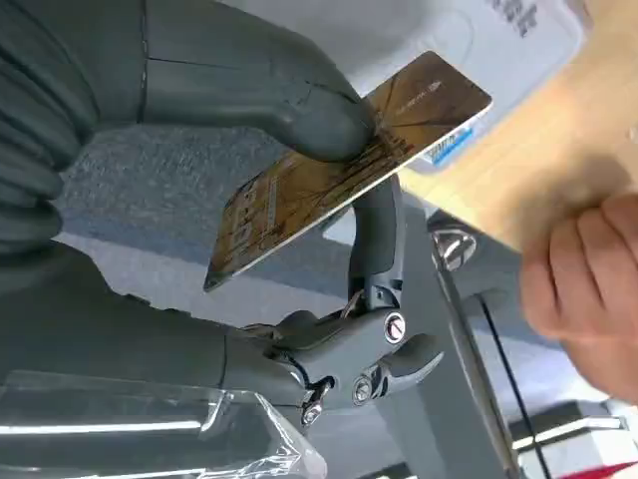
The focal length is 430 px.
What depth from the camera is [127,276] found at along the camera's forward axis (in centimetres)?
157.3

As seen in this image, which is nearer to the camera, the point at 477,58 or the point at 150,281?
the point at 477,58

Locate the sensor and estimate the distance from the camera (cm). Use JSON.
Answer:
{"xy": [458, 51], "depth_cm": 14.2}

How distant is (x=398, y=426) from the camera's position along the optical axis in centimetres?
100.2

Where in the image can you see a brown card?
(348,169)

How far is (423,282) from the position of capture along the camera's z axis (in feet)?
4.006

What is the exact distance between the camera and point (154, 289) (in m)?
1.658

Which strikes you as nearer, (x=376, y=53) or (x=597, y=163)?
(x=376, y=53)

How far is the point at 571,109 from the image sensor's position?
0.208 meters

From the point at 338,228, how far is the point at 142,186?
0.596 m

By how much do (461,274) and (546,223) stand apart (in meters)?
1.653

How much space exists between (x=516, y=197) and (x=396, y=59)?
15.3 centimetres

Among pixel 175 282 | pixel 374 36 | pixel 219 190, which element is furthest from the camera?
pixel 175 282

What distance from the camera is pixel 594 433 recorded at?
413.3cm

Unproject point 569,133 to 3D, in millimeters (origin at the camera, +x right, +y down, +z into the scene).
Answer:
(134, -57, 220)

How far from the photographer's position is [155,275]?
5.217 ft

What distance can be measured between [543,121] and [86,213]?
1346 millimetres

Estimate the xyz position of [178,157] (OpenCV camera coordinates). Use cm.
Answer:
(-36.5, -21.6, 116.5)

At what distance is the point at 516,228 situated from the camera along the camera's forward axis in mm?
282
